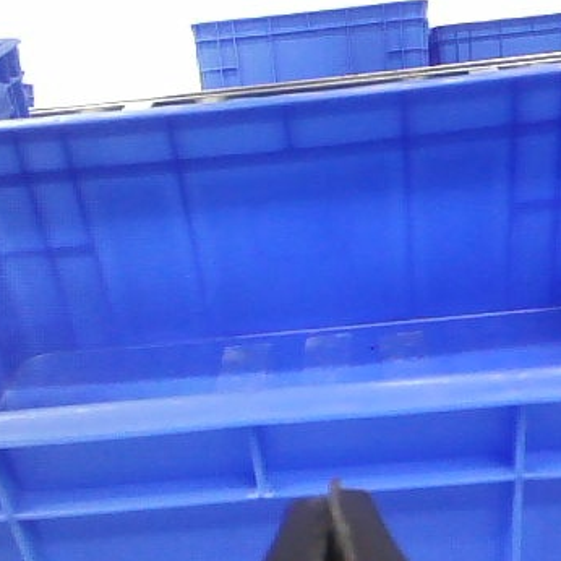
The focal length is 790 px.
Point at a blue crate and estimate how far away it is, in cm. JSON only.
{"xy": [354, 39], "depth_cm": 135.0}
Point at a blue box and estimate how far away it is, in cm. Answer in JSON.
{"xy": [534, 34], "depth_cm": 160.8}
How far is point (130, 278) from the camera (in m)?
0.509
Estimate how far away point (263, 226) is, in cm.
49.3
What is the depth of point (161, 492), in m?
0.210
